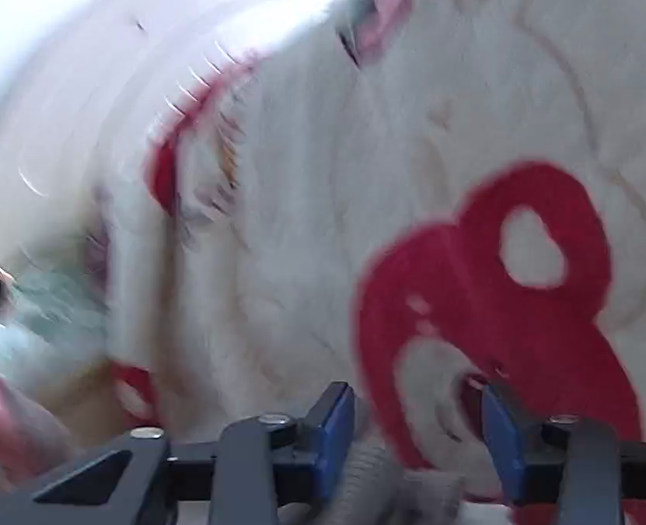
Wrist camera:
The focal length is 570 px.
(1) Which is further into the scene, the surface at 36,166 or the surface at 477,362?
1) the surface at 477,362
2) the surface at 36,166
Solution: 2)
(2) Next: the surface at 99,226 or the surface at 513,162, which is closer to the camera?
1) the surface at 513,162
2) the surface at 99,226
Solution: 1)
(3) Work out how far the surface at 92,38 is from the camera's viewpoint.
1) 183 cm
2) 97 cm
Solution: 2)
(4) The surface at 572,259 — depth?
1) 27 cm
2) 5 cm
3) 9 cm
4) 15 cm
Solution: 1)
(5) How much distance lies between the surface at 572,259 and the surface at 36,166, point to point?
1) 185 cm
2) 89 cm
Solution: 2)
(6) how far apart the surface at 92,38 and the surface at 99,226
1) 36 cm
2) 65 cm
3) 118 cm
4) 213 cm
Solution: 1)
(7) In this picture, how far from the camera is the surface at 212,363?
1) 94 cm
2) 52 cm
Solution: 2)
(8) Determine the distance from the surface at 513,162 to the surface at 212,363.
1) 34 cm
2) 268 cm
3) 134 cm
4) 67 cm
Solution: 1)
